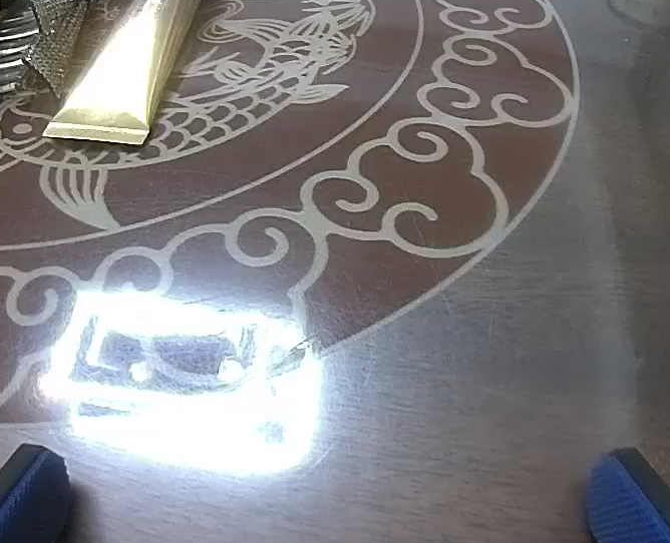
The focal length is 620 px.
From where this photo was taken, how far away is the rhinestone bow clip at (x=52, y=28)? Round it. approximately 18 centimetres
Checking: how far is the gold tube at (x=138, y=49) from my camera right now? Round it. approximately 18 centimetres
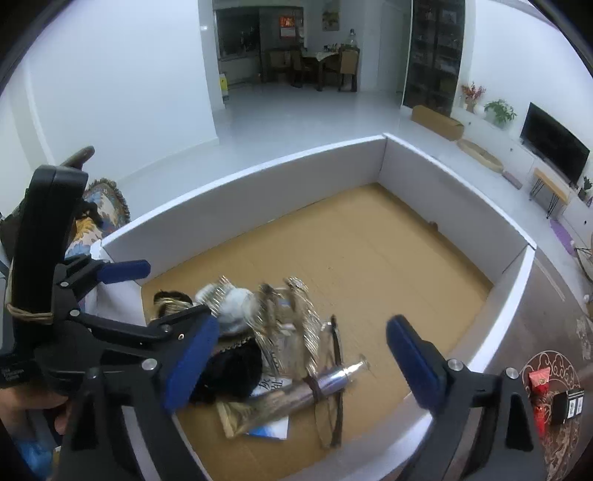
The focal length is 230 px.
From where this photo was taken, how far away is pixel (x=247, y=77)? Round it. approximately 329 centimetres
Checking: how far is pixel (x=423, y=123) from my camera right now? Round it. approximately 207 centimetres
